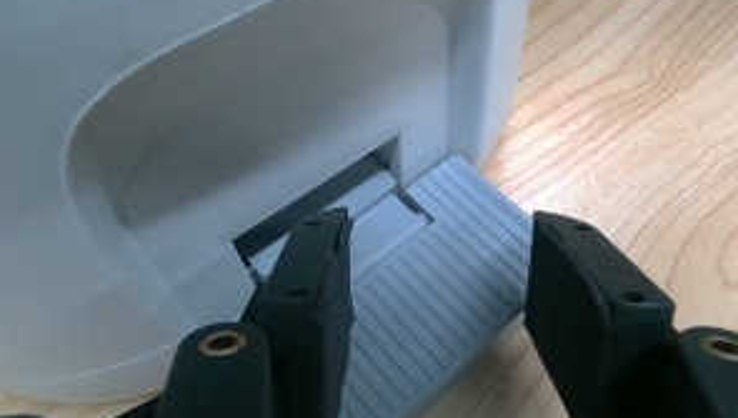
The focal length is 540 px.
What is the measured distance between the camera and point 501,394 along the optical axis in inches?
4.31

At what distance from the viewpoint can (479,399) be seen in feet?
0.358

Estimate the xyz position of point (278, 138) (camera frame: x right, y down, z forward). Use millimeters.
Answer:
(-15, -12, 93)

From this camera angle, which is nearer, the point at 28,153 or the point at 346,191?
the point at 28,153

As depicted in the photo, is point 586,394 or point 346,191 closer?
point 586,394

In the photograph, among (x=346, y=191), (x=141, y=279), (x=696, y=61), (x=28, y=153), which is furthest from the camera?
(x=696, y=61)

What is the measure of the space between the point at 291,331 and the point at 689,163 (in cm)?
12.2

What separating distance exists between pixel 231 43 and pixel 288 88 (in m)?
0.018

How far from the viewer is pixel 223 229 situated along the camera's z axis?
0.099 m

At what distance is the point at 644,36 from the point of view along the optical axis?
0.583 ft

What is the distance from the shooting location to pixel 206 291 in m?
0.095

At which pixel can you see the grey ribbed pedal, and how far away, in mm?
[426, 301], 98 mm

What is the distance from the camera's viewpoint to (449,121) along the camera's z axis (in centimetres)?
12.3

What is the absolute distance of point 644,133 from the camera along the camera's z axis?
0.493 ft

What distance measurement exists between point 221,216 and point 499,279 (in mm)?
51

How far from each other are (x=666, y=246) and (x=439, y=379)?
7.2 cm

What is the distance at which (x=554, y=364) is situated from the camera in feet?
0.273

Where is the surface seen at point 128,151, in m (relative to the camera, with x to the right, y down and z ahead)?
(-0.031, -0.007, 0.071)
